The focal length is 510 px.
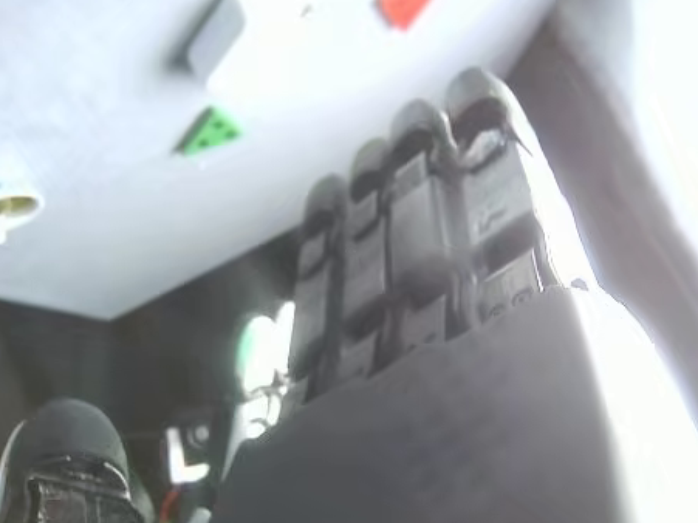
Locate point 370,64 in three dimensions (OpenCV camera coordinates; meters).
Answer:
(0.018, -0.167, 0.444)

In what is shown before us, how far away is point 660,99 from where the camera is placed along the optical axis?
0.52 metres

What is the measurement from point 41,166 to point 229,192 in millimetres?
217

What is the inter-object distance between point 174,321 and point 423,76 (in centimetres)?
50.4

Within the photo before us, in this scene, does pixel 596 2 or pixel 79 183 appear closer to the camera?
pixel 79 183

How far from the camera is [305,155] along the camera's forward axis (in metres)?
0.56

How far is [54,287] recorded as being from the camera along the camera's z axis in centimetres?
52.6

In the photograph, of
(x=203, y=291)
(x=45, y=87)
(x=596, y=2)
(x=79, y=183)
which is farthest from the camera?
(x=203, y=291)

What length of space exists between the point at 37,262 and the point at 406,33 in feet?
1.24

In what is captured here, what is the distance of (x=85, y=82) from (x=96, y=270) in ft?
0.99

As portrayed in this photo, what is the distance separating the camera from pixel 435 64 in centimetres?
51.3

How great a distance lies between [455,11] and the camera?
1.435 ft

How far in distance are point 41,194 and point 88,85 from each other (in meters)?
0.11

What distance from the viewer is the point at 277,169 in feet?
1.79

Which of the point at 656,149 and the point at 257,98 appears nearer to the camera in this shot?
the point at 257,98

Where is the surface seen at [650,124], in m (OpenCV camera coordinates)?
(0.320, -0.145, 0.553)

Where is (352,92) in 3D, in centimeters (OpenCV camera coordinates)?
(0.3, -15.3, 47.2)

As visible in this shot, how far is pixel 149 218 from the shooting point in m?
0.49

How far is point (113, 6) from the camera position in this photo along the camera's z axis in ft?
0.83

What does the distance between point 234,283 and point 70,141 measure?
0.47 m

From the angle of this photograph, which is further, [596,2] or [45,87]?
[596,2]

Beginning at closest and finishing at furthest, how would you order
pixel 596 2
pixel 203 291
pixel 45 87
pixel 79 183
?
pixel 45 87, pixel 79 183, pixel 596 2, pixel 203 291

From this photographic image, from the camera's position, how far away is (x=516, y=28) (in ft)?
1.77
